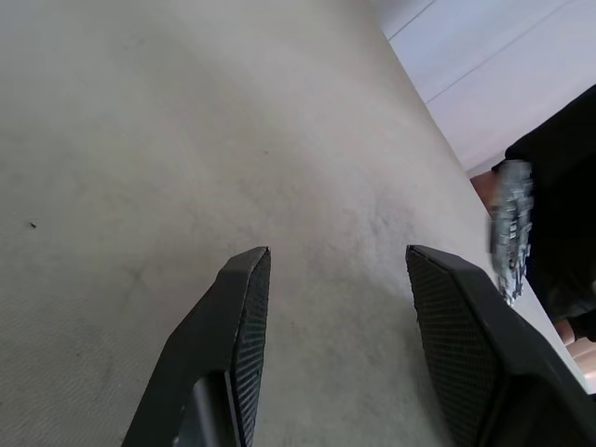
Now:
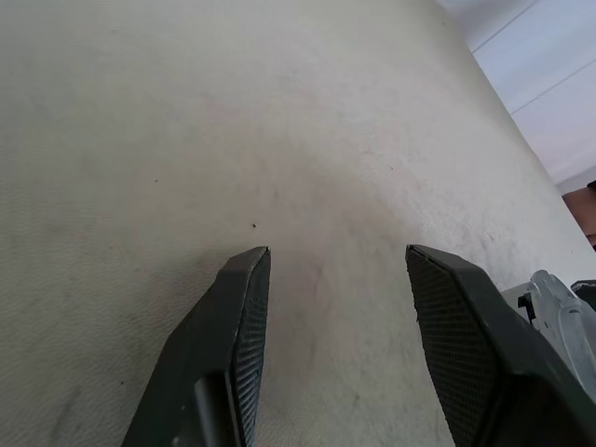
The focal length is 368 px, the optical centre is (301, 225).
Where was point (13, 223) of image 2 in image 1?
out of view
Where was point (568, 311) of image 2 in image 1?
hidden
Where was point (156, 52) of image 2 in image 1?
out of view
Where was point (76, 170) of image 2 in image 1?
out of view
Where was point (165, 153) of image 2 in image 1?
out of view
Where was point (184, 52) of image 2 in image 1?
out of view
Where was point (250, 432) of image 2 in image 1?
on the gripper
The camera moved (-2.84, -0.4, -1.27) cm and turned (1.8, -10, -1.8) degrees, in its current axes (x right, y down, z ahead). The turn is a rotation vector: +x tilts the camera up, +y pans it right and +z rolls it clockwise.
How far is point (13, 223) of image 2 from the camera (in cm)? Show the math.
Match in image 1: out of view, so can't triangulate
Depth by eye ≈ 7.3 cm
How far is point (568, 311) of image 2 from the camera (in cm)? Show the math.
Match in image 1: hidden, so can't triangulate
Depth by eye ≈ 14.5 cm
